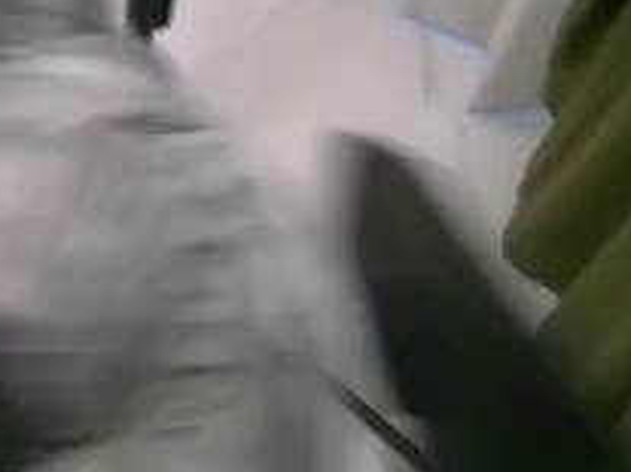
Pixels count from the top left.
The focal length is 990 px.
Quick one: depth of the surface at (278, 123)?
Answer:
52.3 in
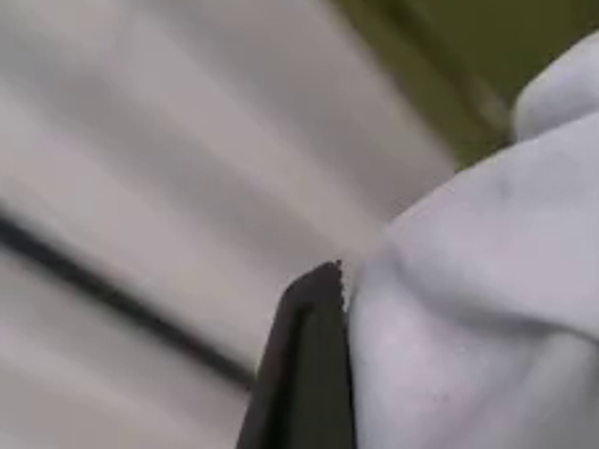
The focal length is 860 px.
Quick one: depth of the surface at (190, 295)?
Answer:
47.0 in
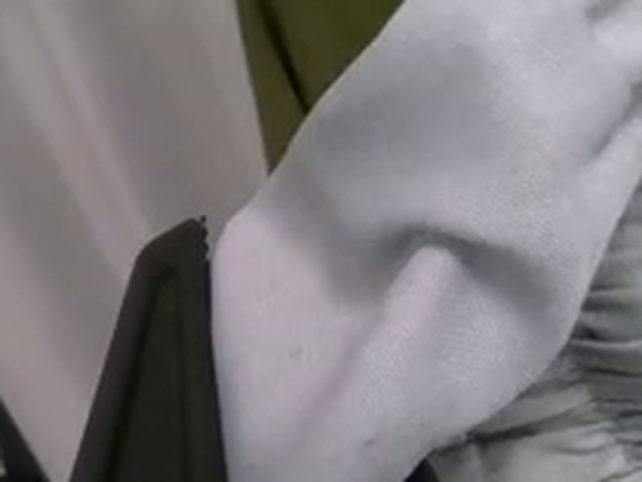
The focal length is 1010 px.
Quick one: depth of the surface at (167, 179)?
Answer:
45.8 in
